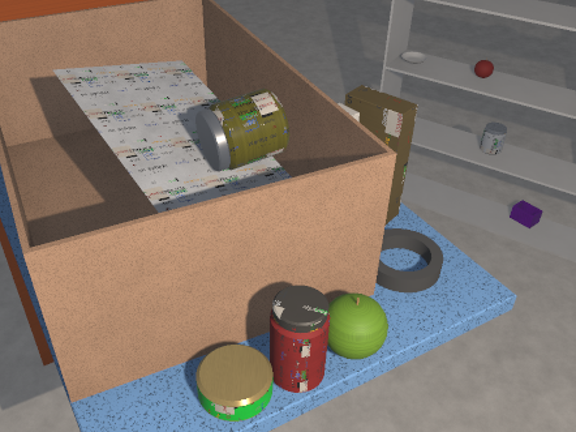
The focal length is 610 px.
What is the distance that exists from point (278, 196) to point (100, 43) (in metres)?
0.597

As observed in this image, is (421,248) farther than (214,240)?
Yes

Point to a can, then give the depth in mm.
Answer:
(235, 383), 656 mm

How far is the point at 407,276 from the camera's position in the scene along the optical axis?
0.815 metres

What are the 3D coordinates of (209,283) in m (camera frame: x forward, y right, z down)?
(0.665, -0.086, 0.074)

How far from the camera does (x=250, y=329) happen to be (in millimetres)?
742

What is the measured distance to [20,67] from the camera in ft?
3.349

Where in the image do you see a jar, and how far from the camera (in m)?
(243,129), 0.734 m

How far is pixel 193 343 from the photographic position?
708mm

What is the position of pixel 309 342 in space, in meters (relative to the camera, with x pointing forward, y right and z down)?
(0.634, 0.022, 0.132)

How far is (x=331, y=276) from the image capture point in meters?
0.756

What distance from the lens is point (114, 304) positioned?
618 mm

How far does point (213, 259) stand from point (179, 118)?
0.913 feet

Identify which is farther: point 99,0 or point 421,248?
point 99,0

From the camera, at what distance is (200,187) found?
750 mm

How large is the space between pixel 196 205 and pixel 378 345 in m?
0.270

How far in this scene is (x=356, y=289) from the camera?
0.795 metres

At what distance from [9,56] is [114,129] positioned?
0.362 metres
